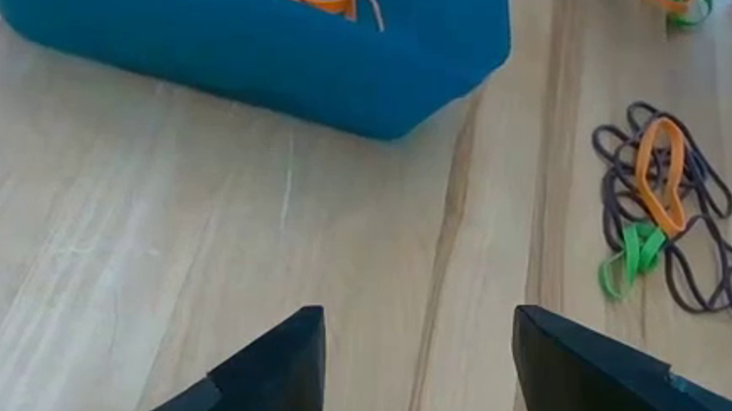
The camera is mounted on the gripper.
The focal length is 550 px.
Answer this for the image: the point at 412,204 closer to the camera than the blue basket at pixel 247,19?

no

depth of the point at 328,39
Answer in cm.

about 18.2 cm

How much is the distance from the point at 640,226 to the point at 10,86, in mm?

about 288 mm

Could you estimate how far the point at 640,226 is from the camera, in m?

about 0.285 m

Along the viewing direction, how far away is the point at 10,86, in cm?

about 19.5 cm

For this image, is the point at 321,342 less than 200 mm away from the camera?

yes

